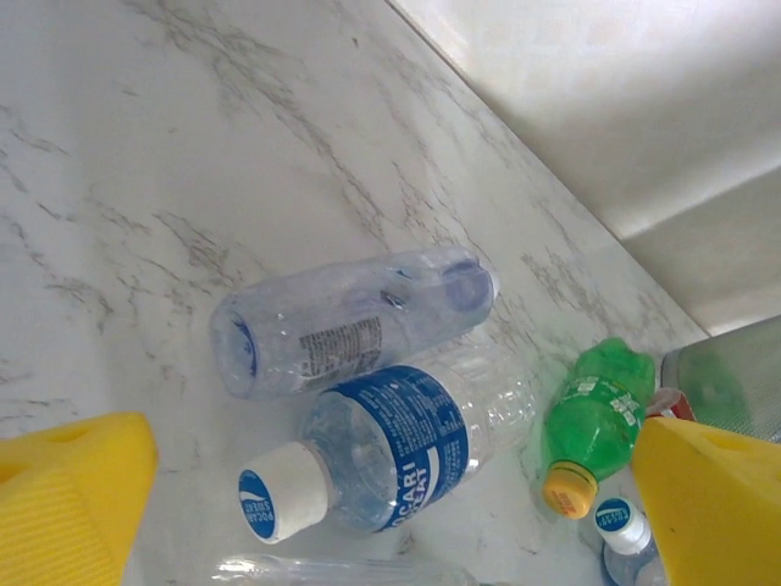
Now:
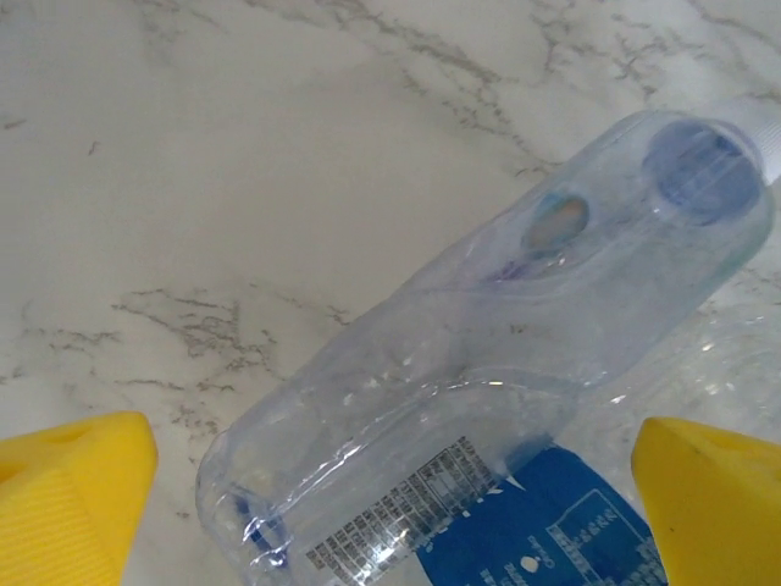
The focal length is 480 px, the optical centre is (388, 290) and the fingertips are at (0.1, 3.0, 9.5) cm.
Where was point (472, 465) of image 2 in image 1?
[377, 332]
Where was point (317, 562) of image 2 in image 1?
[303, 344]
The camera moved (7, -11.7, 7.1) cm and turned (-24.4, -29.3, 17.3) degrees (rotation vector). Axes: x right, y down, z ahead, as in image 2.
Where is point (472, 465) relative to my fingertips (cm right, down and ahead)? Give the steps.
In image 1: (377, 332)
Lens distortion: small
With the camera's turn undone = (377, 332) rotated by (24.4, 29.3, -17.3) degrees = (631, 68)
Parallax in y = 68 - 465 = -397 px
Pixels from centre = 68 - 290 = -222 px
Depth = (focal length * move down - pixels from centre * move ahead) / parallax = (480 * (-11.7) - (-222) * 7.1) / (-397) = (-5616 - (-1576.2)) / (-397) = -4039.8 / (-397) = 10.2 cm
Right of the camera = (x - centre x) * depth / focal length = (472 - 388) * 10.2 / 480 = 1.8 cm
Down from the camera = (y - centre y) * depth / focal length = (465 - 290) * 10.2 / 480 = 3.7 cm
From the fingertips = (right, down, depth) - fingertips = (1.8, 3.7, 10.2) - (0.1, 3.0, 9.5) = (1.7, 0.7, 0.7) cm
Between the fingers? maybe
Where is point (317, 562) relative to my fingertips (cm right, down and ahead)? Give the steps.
In image 1: (303, 344)
Lens distortion: small
With the camera's turn undone = (303, 344) rotated by (24.4, 29.3, -17.3) degrees = (546, 115)
Parallax in y = 115 - 562 = -447 px
Pixels from centre = 115 - 290 = -175 px
Depth = (focal length * move down - pixels from centre * move ahead) / parallax = (480 * (-11.7) - (-175) * 7.1) / (-447) = (-5616 - (-1242.5)) / (-447) = -4373.5 / (-447) = 9.8 cm
Right of the camera = (x - centre x) * depth / focal length = (317 - 388) * 9.8 / 480 = -1.4 cm
Down from the camera = (y - centre y) * depth / focal length = (562 - 290) * 9.8 / 480 = 5.6 cm
From the fingertips = (right, down, depth) - fingertips = (-1.4, 5.6, 9.8) - (0.1, 3.0, 9.5) = (-1.5, 2.6, 0.3) cm
Between the fingers? no
